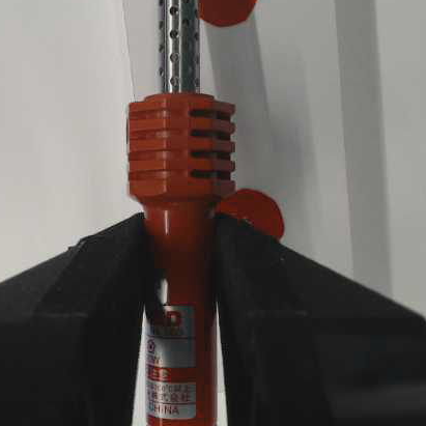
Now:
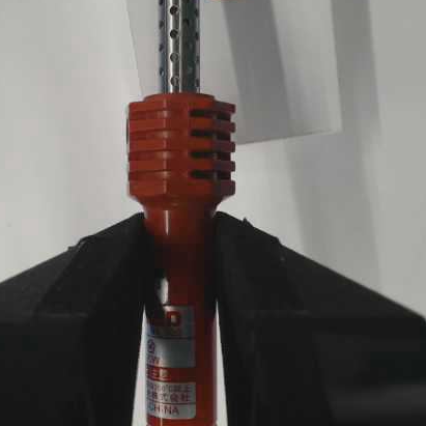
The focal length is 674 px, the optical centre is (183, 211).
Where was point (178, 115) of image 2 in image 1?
moved
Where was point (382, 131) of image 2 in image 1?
hidden
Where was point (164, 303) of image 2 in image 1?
moved
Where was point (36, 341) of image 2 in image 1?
on the gripper
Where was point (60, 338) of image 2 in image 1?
on the gripper
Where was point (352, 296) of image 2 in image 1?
on the gripper
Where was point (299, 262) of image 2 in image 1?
on the gripper
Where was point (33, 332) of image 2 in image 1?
on the gripper
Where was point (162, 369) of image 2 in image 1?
moved
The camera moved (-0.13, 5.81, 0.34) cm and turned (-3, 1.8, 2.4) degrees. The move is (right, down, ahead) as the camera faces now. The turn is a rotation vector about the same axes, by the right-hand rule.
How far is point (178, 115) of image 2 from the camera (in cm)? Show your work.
Match in image 1: it moved, so can't triangulate
Estimated depth ≈ 14.6 cm
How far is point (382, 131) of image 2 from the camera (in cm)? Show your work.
Match in image 1: hidden, so can't triangulate
Estimated depth ≈ 20.9 cm
